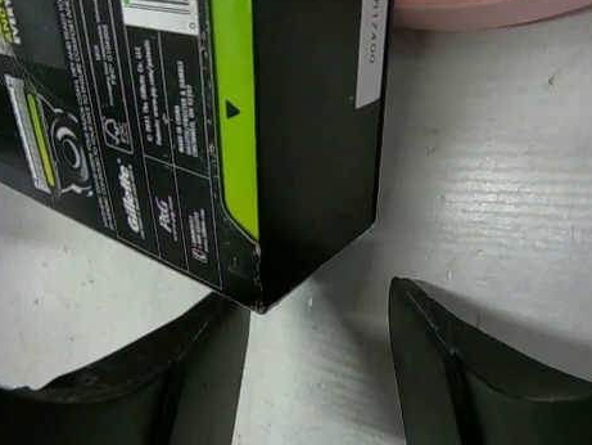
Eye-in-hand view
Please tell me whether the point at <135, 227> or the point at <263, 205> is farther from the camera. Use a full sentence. Measured from the camera, the farther of the point at <135, 227> and the point at <263, 205> is the point at <135, 227>.
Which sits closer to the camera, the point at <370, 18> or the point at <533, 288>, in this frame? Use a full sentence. For the point at <370, 18> versus the point at <533, 288>, closer to the camera is the point at <370, 18>.
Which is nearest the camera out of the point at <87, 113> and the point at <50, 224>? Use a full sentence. Between the point at <87, 113> and the point at <50, 224>, the one more in the foreground is the point at <87, 113>.
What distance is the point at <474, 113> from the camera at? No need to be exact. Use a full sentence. The scene depth at the point at <474, 113> is 5 in.
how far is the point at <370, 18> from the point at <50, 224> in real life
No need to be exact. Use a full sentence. Between the point at <50, 224> and the point at <370, 18>, the distance is 8 in.
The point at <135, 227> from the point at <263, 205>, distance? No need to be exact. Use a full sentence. The real-world distance between the point at <135, 227> and the point at <263, 205> is approximately 2 in.
